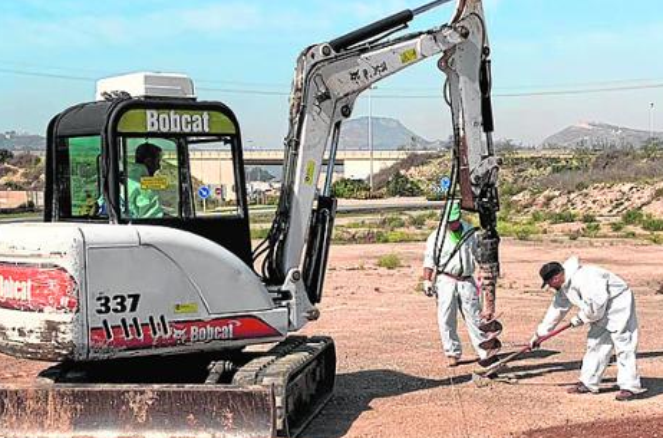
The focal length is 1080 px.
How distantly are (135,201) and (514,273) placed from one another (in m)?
17.6

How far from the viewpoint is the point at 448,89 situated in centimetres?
1222

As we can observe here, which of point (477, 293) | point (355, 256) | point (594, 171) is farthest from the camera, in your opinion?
point (594, 171)

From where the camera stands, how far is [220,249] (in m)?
9.72

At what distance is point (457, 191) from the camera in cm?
1301

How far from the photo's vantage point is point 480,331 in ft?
42.4

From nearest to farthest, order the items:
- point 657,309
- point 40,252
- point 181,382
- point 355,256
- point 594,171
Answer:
point 40,252
point 181,382
point 657,309
point 355,256
point 594,171

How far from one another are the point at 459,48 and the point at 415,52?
0.69m

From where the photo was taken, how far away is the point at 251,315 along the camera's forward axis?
9.97m

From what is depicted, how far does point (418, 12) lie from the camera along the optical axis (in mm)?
11551

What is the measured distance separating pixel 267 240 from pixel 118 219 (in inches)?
78.4

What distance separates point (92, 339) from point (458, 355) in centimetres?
571

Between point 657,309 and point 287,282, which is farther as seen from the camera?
point 657,309

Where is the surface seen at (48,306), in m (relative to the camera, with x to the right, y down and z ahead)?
(-2.36, 0.73, 9.03)

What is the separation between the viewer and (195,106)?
9.86 m

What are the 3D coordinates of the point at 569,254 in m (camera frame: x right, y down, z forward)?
(7.25, 1.09, 32.59)

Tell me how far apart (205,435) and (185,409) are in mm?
285

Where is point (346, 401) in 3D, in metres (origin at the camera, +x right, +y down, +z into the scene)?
(0.16, 1.98, 11.65)

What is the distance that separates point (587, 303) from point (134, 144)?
500cm

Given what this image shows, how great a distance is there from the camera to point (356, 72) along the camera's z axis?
1123cm

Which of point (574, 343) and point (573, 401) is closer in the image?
point (573, 401)

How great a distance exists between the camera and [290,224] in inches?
428

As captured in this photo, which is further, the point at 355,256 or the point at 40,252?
the point at 355,256
